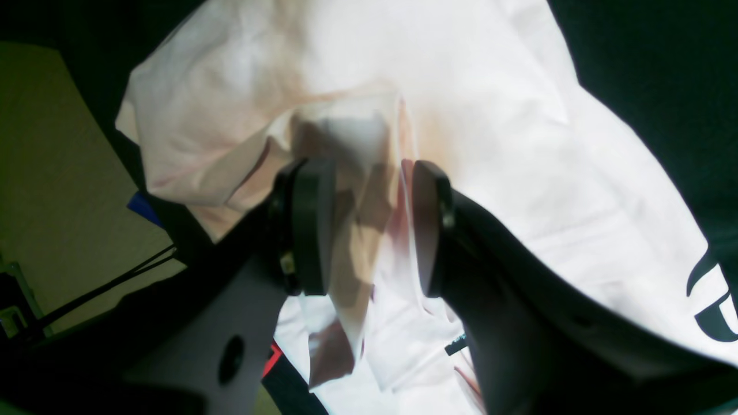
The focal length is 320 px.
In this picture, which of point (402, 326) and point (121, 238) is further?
point (121, 238)

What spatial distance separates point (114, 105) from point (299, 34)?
5.59 inches

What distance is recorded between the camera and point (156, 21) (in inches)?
7.07

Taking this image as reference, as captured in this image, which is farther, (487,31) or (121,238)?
(121,238)

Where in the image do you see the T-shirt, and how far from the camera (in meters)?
(489, 115), 0.139 meters

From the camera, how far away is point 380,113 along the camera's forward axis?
0.121 meters

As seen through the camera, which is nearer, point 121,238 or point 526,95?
point 526,95

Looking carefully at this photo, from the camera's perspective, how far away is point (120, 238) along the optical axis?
3.470 ft

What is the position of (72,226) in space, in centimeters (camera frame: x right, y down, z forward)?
(-102.5, 6.5, 107.9)

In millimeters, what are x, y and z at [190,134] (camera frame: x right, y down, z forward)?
(-88, -36, 154)

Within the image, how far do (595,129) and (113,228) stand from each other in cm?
133.2

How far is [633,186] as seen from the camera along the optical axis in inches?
5.47

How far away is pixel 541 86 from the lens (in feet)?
0.450

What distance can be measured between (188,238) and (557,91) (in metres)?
0.214

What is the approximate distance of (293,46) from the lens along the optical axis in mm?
140

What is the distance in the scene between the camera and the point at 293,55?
14.0 cm

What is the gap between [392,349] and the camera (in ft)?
0.533

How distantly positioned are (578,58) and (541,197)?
62 mm
